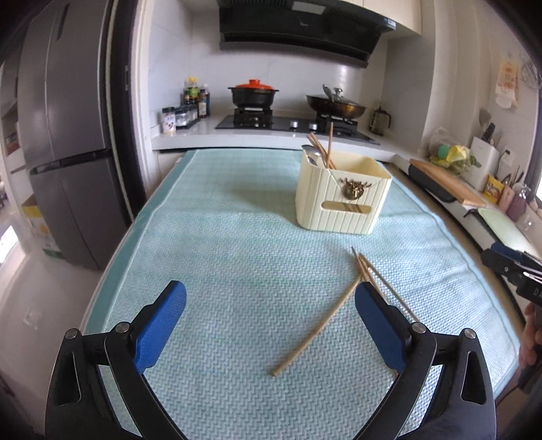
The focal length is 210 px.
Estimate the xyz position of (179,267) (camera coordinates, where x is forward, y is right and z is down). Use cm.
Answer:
(29.4, -13.7, 6.6)

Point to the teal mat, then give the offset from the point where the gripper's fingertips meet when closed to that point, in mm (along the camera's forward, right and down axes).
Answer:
[220,254], offset (195, -77, 13)

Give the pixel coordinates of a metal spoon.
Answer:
(310, 154)

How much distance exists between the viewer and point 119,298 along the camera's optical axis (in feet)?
0.753

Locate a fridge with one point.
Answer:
(68, 152)

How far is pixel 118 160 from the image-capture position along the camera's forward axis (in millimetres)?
648

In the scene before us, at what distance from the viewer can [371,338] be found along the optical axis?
0.701ft

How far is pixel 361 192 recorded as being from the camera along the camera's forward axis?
0.330 meters

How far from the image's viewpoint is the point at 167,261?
299mm

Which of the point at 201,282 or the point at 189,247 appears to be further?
the point at 189,247

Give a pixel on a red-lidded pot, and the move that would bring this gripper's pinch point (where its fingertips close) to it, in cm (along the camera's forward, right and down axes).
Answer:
(252, 93), offset (68.6, -7.4, -62.8)

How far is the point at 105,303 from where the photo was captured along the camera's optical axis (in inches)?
8.55

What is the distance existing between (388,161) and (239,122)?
698 mm

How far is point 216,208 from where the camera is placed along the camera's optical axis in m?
0.424

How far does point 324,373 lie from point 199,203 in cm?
38.9

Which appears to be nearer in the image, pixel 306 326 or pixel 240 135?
pixel 306 326

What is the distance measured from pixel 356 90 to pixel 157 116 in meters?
1.186

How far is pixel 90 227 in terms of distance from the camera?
827mm

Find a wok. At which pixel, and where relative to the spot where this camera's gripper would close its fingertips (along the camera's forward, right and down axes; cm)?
(335, 105), offset (68.2, 30.4, -57.8)

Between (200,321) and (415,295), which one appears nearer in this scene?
(200,321)

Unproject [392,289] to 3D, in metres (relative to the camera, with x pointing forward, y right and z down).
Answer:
(0.276, 0.193, 0.102)

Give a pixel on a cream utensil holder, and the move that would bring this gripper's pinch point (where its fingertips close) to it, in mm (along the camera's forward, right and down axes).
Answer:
(342, 200), offset (213, 126, -76)

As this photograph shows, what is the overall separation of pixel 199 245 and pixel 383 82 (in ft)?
4.966
